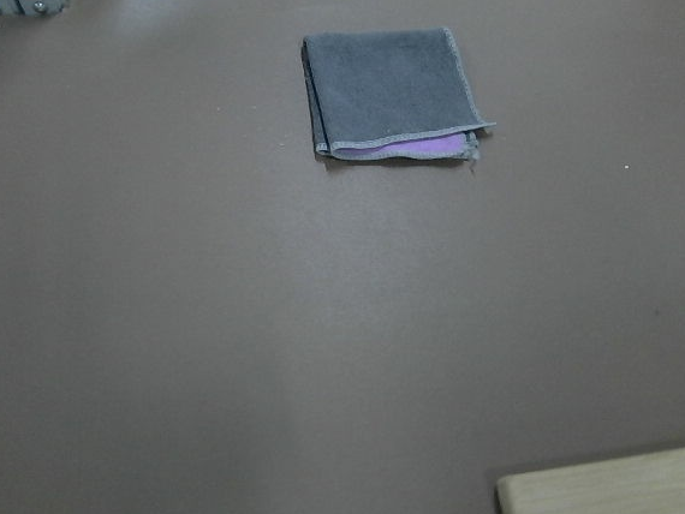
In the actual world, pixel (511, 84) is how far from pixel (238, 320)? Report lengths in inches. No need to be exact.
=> 12 in
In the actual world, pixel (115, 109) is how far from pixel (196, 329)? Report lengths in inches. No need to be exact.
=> 7 in
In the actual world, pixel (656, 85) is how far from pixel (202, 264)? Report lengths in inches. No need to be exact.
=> 16 in
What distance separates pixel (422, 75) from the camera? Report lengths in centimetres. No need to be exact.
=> 44 cm
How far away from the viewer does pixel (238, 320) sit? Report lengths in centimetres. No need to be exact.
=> 34 cm
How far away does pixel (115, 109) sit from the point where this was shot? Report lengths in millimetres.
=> 408 mm
